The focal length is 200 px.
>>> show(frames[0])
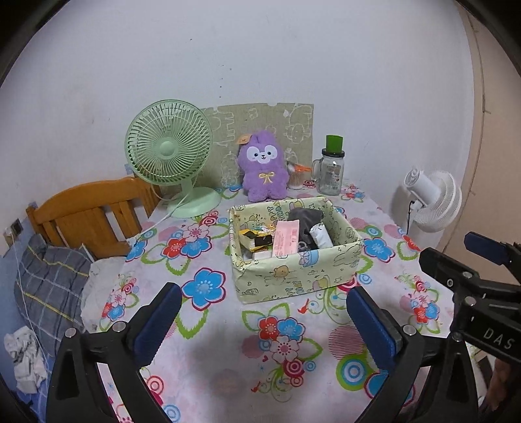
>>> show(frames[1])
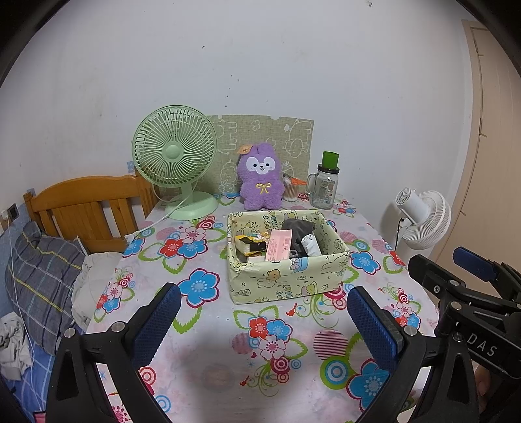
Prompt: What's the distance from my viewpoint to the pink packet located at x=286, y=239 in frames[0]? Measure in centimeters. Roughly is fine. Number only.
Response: 32

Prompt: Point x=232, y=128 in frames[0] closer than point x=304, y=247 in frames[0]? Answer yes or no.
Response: no

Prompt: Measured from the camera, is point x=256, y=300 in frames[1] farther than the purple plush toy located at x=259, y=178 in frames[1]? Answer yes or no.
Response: no

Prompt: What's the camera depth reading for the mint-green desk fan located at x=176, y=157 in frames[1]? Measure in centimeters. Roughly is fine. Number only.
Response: 42

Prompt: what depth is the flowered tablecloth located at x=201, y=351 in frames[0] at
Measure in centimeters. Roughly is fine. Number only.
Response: 24

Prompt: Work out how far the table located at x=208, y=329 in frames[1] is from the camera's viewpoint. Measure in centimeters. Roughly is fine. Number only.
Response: 28

